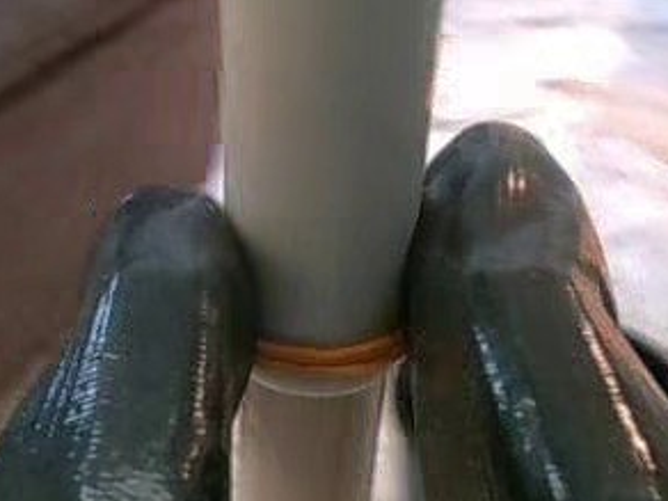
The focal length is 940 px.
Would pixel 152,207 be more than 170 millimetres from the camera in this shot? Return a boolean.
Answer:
false
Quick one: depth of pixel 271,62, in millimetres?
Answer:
roughly 83 millimetres
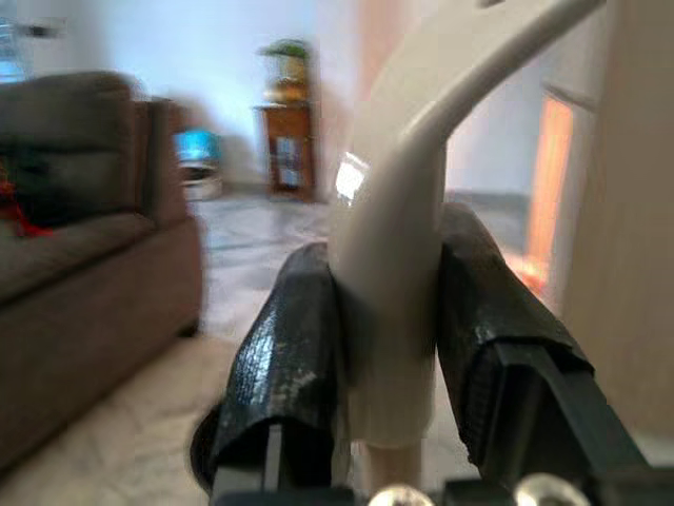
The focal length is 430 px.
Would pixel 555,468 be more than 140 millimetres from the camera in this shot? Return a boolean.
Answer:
false
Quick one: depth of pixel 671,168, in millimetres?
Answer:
roughly 885 millimetres
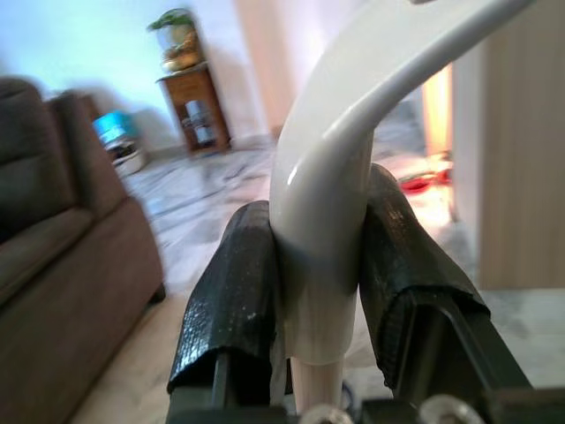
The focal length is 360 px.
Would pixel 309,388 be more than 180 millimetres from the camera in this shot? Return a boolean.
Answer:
false
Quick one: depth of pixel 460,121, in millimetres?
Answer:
roughly 1096 millimetres
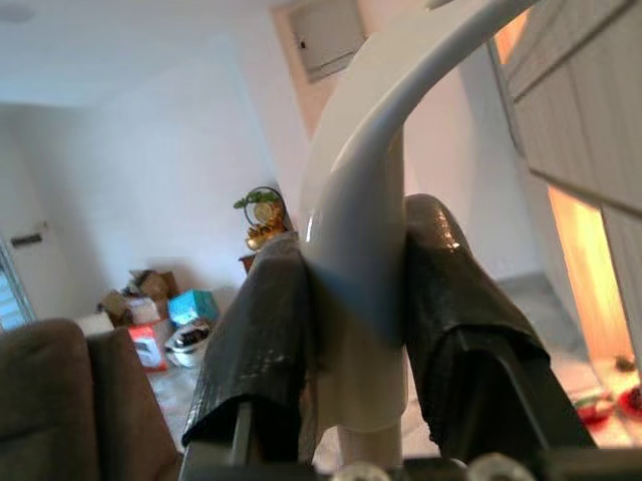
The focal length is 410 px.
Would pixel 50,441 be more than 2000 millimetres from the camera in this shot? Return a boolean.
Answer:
false
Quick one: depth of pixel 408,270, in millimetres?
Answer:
roughly 76 millimetres
